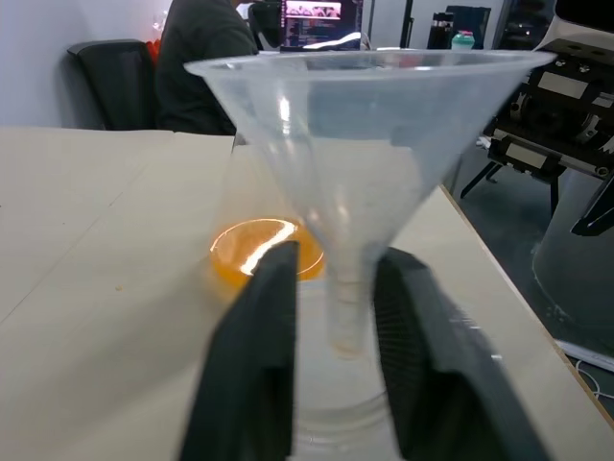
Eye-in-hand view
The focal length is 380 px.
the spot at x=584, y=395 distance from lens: 22.4 centimeters.
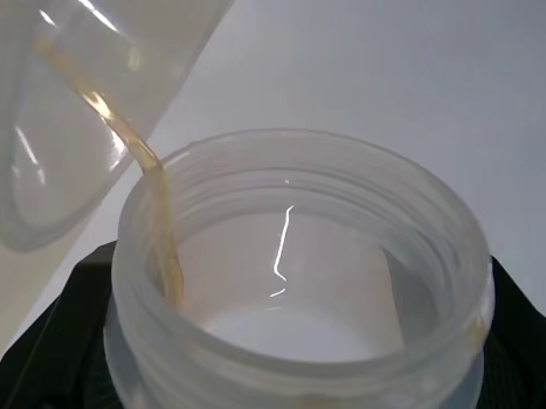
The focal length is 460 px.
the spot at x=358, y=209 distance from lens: 8.4 centimeters.
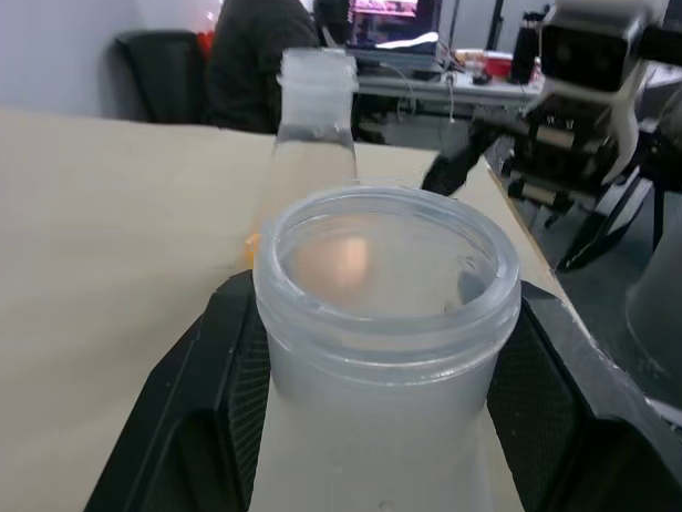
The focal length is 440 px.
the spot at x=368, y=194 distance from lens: 9.5 centimeters.
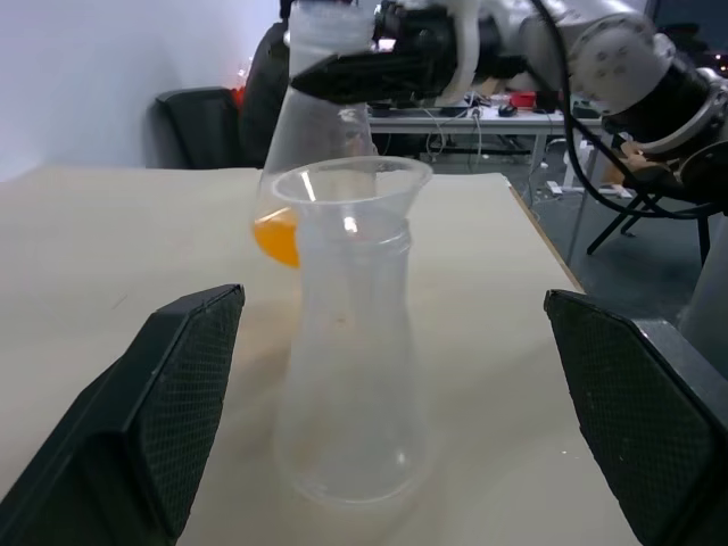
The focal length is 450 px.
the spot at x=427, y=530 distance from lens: 18.4 centimeters.
